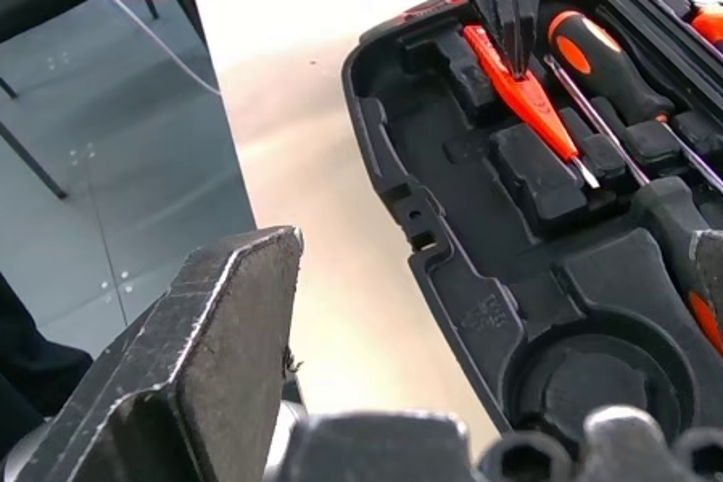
the screwdriver handle located at (586, 50), width
Report lengths in cm. Digits only. 2.2
